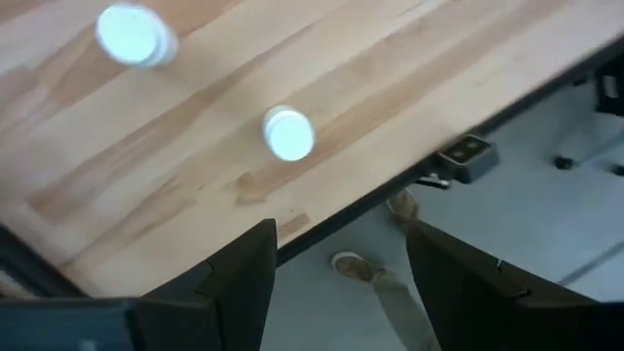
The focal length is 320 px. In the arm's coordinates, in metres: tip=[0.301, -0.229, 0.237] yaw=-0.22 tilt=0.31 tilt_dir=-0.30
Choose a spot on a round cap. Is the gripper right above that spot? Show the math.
Round cap: pixel (289, 131)
Going straight down, the gripper lands at: (264, 129)
Offset right in the picture ≈ 0.017 m
Offset up in the picture ≈ 0.000 m
Picture right, in the arm's axes = (cos(yaw), sin(yaw)) = (cos(-0.22), sin(-0.22)) = (0.976, -0.218)
Picture up, in the arm's axes = (-sin(yaw), cos(yaw)) = (0.218, 0.976)
Move = offset right * picture right + offset up * picture up = 0.017 * (0.976, -0.218) + 0.000 * (0.218, 0.976) = (0.017, -0.004) m
Target = tip + move = (0.301, -0.229) + (0.017, -0.004) = (0.318, -0.233) m
Length of the move = sqrt(0.017^2 + (-0.004)^2) = 0.017 m
Lined up (within 0.02 m)? 0.017 < 0.02, so yes
